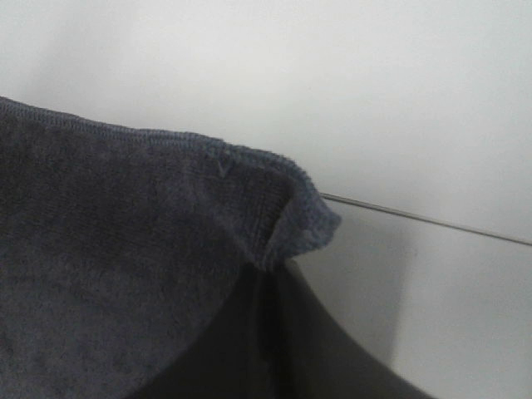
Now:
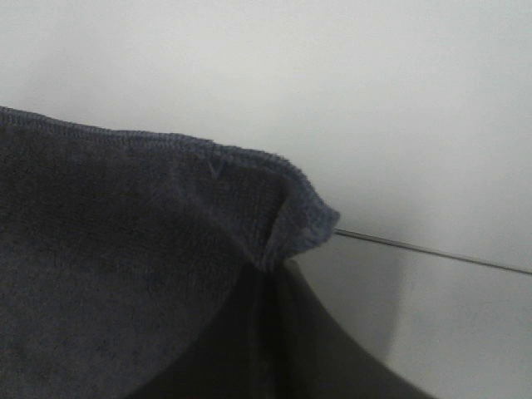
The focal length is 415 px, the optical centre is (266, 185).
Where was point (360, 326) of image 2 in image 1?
[357, 310]
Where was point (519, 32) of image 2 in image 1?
[521, 34]
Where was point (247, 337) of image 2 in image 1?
on the gripper
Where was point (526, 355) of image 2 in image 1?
[508, 340]
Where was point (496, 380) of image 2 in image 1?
[480, 362]
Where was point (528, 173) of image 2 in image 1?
[520, 172]
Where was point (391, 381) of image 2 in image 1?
on the gripper
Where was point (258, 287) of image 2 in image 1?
on the gripper
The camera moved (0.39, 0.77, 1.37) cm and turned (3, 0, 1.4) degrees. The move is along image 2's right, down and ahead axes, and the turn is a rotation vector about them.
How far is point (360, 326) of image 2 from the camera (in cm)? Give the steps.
Same point in image 1: (357, 310)
Lens distortion: small
With the camera's turn undone = (357, 310) rotated by (-3, 0, -1.4) degrees = (362, 332)
Parallax in y = 332 - 326 = 6 px, too small to triangulate
Estimated depth ≈ 20.7 cm
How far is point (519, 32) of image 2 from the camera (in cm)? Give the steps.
Same point in image 1: (521, 34)
Lens distortion: small
With the camera's turn undone = (521, 34) rotated by (-3, 0, -1.4) degrees = (513, 52)
Parallax in y = 52 - 32 = 20 px
Pixels from centre = 52 - 185 = -133 px
Depth = (focal length · move down - pixels from centre · move ahead) / parallax = (415 · 0.77 - (-133) · 1.37) / 20 = (319.55 - (-182.21)) / 20 = 501.76 / 20 = 25.1 cm
